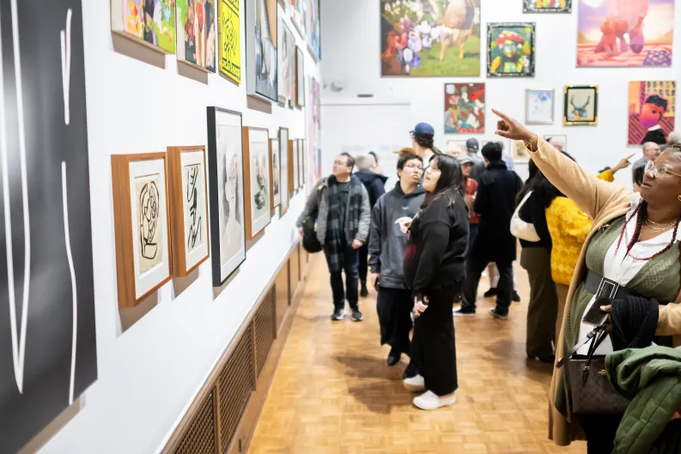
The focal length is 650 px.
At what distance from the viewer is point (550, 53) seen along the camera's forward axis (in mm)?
13370

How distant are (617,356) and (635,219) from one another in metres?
0.66

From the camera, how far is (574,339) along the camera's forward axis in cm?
295

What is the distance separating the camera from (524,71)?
44.0 ft

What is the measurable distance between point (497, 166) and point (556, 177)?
3877 millimetres

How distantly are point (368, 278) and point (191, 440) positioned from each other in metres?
7.10

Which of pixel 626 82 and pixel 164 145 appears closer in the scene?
pixel 164 145

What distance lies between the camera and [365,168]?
28.1ft

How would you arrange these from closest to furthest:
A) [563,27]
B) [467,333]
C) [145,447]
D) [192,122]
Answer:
1. [145,447]
2. [192,122]
3. [467,333]
4. [563,27]

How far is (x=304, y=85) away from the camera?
899cm

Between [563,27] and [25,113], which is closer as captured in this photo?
[25,113]

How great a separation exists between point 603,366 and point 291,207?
5.56m

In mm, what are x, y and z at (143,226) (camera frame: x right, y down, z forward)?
(-701, -4, 2347)

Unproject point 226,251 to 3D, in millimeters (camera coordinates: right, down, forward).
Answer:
(-643, 139, 3698)

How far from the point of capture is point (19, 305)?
143 centimetres

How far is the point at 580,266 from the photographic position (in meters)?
3.02

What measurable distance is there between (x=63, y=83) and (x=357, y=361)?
4.81 metres

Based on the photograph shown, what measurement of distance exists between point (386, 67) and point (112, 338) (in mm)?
12037

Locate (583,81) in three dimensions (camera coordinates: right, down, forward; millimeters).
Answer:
(5150, -3093, 13447)

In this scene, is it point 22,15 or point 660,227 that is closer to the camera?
point 22,15

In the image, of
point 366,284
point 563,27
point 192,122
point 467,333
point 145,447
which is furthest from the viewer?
point 563,27

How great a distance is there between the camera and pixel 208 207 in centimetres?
329

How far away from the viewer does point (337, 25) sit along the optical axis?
1341 centimetres
